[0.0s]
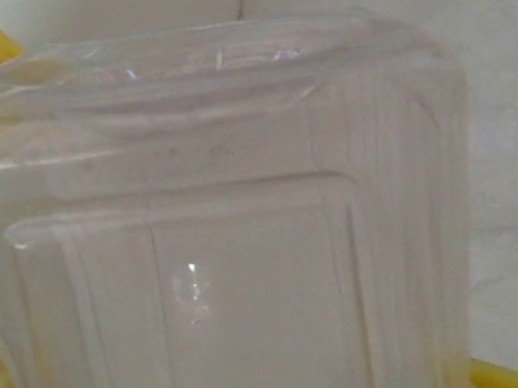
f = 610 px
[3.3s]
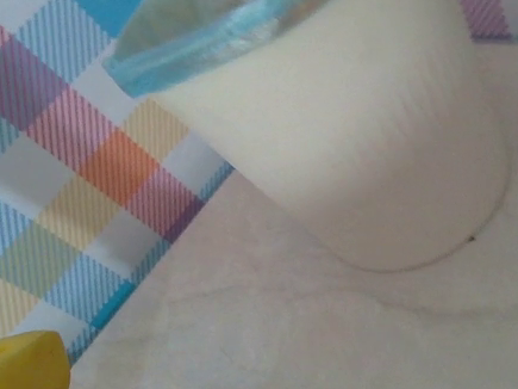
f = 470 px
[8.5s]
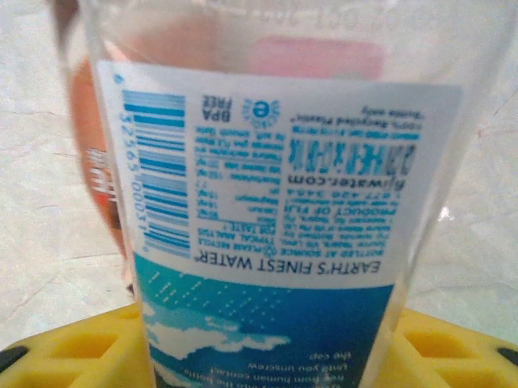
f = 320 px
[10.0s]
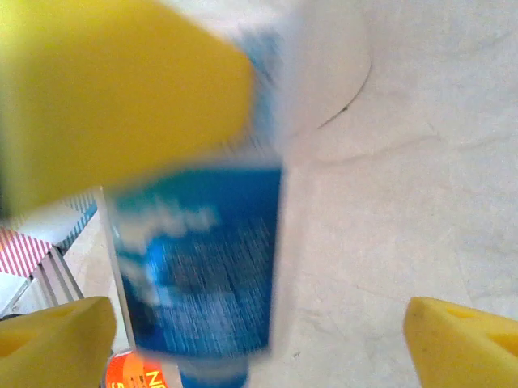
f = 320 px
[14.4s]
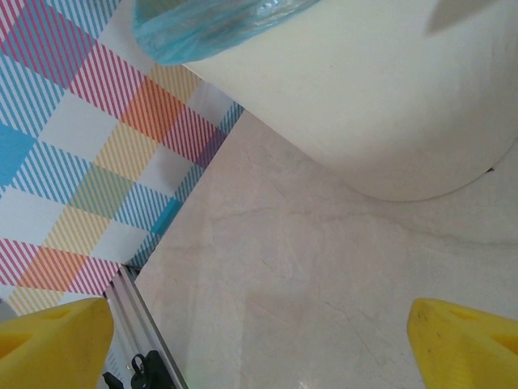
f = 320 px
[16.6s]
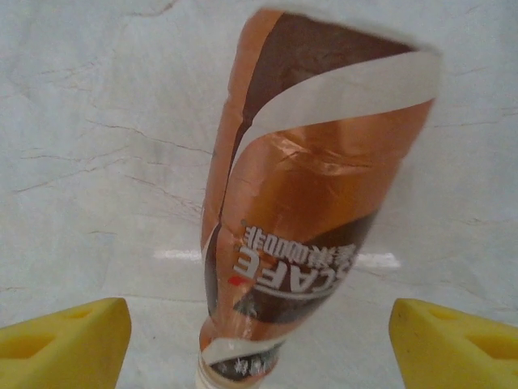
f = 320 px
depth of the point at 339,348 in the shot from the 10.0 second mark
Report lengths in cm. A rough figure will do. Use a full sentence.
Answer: The point at 339,348 in the shot from the 10.0 second mark is at a depth of 29 cm.
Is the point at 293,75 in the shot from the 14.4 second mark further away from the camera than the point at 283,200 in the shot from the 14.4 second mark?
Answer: no
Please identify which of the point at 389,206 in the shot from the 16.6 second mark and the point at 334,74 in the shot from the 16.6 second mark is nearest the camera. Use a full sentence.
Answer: Of the point at 389,206 in the shot from the 16.6 second mark and the point at 334,74 in the shot from the 16.6 second mark, the one in front from the camera's view is the point at 334,74 in the shot from the 16.6 second mark.
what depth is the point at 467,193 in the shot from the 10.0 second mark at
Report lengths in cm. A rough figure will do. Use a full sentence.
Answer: From the lens, the point at 467,193 in the shot from the 10.0 second mark is about 30 cm away.
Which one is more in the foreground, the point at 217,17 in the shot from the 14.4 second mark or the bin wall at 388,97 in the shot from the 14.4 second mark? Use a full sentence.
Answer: Out of the point at 217,17 in the shot from the 14.4 second mark and the bin wall at 388,97 in the shot from the 14.4 second mark, closest to the camera is the point at 217,17 in the shot from the 14.4 second mark.
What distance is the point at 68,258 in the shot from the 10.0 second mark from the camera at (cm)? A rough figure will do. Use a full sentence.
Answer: Judging by eye, the point at 68,258 in the shot from the 10.0 second mark is 62 cm from the camera.
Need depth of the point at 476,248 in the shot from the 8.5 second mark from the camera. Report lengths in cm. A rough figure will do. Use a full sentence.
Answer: From the lens, the point at 476,248 in the shot from the 8.5 second mark is about 15 cm away.
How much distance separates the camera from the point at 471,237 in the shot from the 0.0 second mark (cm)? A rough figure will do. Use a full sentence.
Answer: The estimated depth of the point at 471,237 in the shot from the 0.0 second mark from the camera is 33 cm.
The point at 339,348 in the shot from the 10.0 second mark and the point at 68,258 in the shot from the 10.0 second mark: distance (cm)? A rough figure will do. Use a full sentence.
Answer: The distance from the point at 339,348 in the shot from the 10.0 second mark to the point at 68,258 in the shot from the 10.0 second mark is 55 cm.
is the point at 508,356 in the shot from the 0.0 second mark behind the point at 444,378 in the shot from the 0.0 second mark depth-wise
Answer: yes
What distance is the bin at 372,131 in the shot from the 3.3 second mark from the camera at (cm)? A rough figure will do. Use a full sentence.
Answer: In camera coordinates, the bin at 372,131 in the shot from the 3.3 second mark has a depth of 32 cm.
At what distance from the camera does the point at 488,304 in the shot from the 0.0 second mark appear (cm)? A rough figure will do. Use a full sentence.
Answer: Judging by eye, the point at 488,304 in the shot from the 0.0 second mark is 31 cm from the camera.
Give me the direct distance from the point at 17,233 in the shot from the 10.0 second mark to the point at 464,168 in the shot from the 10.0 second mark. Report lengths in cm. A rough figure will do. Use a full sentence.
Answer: The point at 17,233 in the shot from the 10.0 second mark and the point at 464,168 in the shot from the 10.0 second mark sit about 75 cm from each other.
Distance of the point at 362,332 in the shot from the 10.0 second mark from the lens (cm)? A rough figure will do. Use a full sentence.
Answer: Relative to the camera, the point at 362,332 in the shot from the 10.0 second mark sits at a depth of 29 cm.
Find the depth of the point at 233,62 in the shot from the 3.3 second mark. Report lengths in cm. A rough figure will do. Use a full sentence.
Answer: Judging by eye, the point at 233,62 in the shot from the 3.3 second mark is 27 cm from the camera.
